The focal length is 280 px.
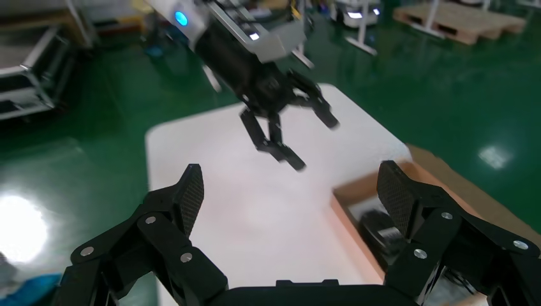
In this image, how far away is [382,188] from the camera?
146 millimetres

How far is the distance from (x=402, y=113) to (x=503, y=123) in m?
0.62

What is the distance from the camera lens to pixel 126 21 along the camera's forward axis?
3615 mm

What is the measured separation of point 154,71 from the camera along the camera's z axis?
278.9 cm

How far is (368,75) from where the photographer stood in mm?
2491

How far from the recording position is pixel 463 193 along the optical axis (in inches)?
21.81

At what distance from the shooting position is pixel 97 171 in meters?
1.67

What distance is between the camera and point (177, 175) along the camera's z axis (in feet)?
2.04

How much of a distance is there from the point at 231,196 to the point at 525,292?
52.4cm

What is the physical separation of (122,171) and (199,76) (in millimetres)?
1333

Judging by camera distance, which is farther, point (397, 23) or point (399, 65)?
point (397, 23)

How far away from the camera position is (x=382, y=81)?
2.39m

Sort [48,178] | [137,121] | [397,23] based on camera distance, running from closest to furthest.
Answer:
[48,178], [137,121], [397,23]

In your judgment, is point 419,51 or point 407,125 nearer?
point 407,125

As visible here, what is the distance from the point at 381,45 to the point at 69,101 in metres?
3.08

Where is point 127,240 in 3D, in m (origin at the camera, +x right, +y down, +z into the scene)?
(-0.050, 0.029, 0.096)

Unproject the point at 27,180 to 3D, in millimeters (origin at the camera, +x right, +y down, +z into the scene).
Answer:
(-1443, 142, 1625)
